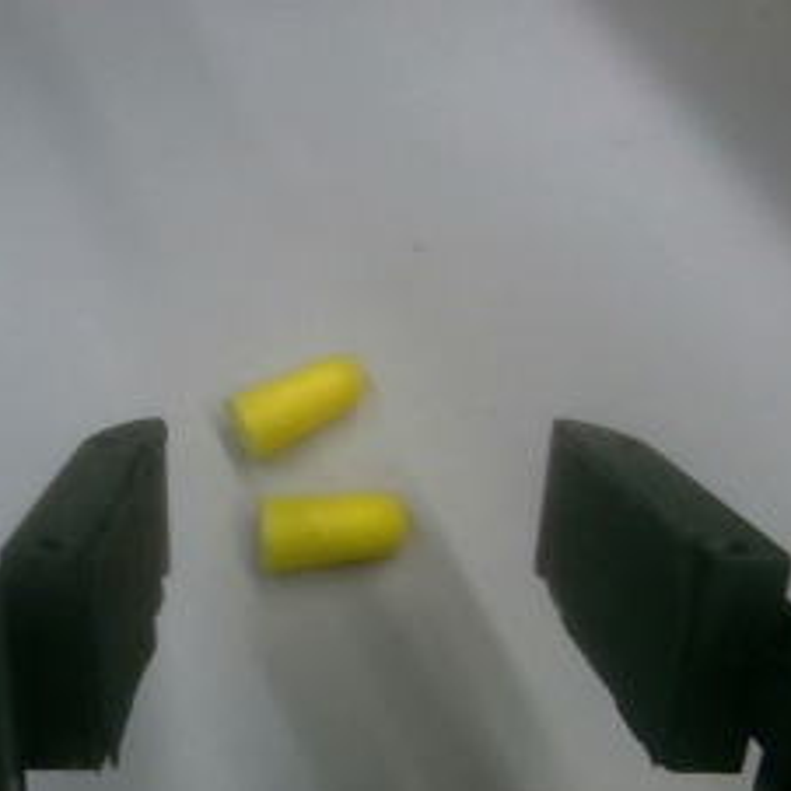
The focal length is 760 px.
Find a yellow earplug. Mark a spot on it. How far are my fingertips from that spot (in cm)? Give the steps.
Where the fingertips would meet: pixel (345, 464), depth ≈ 11.2 cm
Yellow earplug: pixel (320, 530), depth ≈ 12.1 cm
Ahead = object depth − fingertip depth = 12.1 − 11.2 = 0.9 cm
Right of the fingertips ≈ -0.3 cm
Down from the fingertips ≈ 1.1 cm
Straight-line distance = √(ahead² + right² + down²) = √(0.9² + (-0.3)² + 1.1²) = 1.5 cm
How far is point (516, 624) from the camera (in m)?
0.126
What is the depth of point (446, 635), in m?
0.125
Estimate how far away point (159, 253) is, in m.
0.157
